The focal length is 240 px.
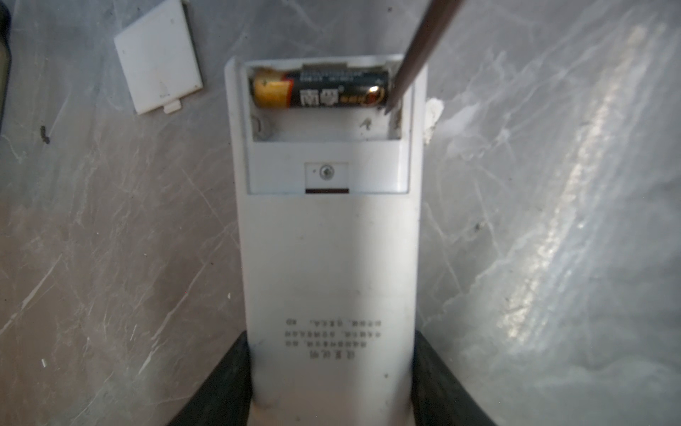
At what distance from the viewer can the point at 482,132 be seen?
0.253 feet

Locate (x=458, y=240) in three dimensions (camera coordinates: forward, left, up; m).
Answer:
(0.085, -0.045, -0.011)

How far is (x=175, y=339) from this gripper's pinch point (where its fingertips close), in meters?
0.124

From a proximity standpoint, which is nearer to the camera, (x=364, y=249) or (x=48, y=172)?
(x=364, y=249)

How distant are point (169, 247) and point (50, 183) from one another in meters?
0.137

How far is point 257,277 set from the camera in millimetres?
78

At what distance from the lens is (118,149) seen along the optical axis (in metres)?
0.148

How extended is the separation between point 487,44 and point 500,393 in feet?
0.369

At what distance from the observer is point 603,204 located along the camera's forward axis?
0.069m

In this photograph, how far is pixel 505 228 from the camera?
7.9 centimetres

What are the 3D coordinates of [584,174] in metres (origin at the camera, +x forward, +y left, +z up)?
(0.069, -0.074, 0.009)

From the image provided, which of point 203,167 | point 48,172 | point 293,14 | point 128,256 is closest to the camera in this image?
point 293,14

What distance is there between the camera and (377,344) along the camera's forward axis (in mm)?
80

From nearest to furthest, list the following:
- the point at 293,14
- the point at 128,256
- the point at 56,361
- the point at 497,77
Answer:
the point at 497,77
the point at 293,14
the point at 128,256
the point at 56,361

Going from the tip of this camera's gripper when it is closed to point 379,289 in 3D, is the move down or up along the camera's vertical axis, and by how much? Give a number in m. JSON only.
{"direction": "up", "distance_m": 0.027}

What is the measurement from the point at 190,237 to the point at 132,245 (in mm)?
56

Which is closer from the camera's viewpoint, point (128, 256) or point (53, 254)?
point (128, 256)

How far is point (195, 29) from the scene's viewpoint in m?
0.113

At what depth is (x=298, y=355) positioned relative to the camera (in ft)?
0.269

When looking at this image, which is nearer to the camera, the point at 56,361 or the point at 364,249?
the point at 364,249

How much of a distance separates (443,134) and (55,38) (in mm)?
245

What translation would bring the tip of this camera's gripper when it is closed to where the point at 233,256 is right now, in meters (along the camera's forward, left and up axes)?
(0.032, 0.051, 0.027)

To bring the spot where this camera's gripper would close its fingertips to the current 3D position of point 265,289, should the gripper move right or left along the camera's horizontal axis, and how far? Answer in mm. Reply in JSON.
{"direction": "left", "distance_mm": 21}

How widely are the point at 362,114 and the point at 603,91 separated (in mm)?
66

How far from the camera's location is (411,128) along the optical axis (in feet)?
0.226

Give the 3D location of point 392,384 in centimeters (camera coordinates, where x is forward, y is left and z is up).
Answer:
(8.2, -2.1, -5.7)
